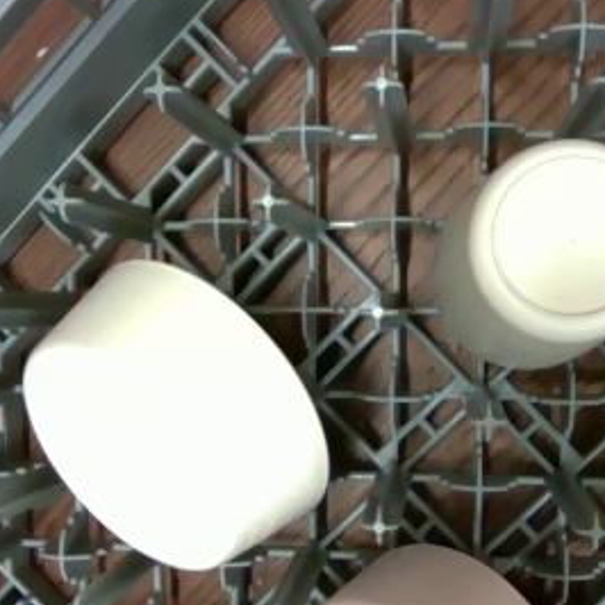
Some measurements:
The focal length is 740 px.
Tell me the distance between the camera and the grey dish rack.
[a] 33.9 cm
[b] 22.0 cm
[a] 33.9 cm
Say the depth of the white cup at pixel (176, 419).
[a] 23.3 cm
[b] 16.6 cm
[a] 23.3 cm
Q: distance between the grey dish rack at pixel (499, 462) and the white cup at pixel (176, 419)?
[a] 16.2 cm
[b] 10.2 cm
[a] 16.2 cm
Would the white cup at pixel (176, 419) make it through a 6 cm-wide passage?
[a] Yes
[b] No
[b] No
